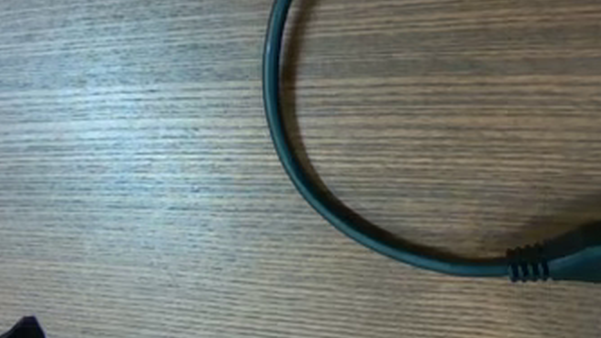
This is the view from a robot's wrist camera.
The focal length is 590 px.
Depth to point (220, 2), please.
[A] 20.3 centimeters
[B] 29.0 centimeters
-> [A] 20.3 centimeters
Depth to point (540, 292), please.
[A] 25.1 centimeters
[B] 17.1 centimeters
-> [B] 17.1 centimeters
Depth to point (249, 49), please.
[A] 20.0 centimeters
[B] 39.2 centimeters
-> [A] 20.0 centimeters
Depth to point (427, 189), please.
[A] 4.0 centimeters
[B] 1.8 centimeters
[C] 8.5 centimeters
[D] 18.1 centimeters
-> [D] 18.1 centimeters
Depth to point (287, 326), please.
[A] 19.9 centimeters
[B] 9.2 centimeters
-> [A] 19.9 centimeters
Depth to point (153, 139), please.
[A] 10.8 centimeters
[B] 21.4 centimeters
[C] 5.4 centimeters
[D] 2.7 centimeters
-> [B] 21.4 centimeters
